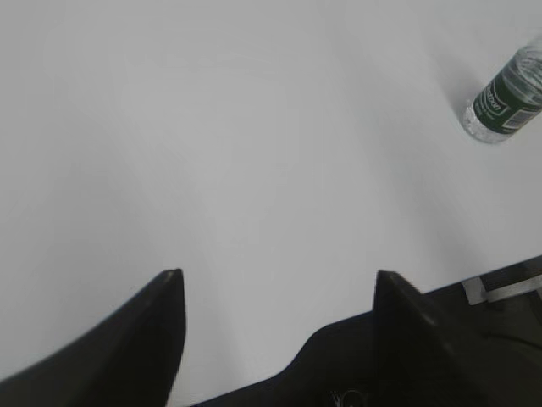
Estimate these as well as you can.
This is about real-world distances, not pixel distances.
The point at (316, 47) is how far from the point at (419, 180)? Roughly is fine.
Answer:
Close to 21 cm.
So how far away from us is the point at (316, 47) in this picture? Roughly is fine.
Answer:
The point at (316, 47) sits about 53 cm away.
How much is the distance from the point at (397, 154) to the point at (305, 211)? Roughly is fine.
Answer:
roughly 13 cm
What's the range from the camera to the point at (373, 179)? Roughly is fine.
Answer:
I'd say 45 cm.
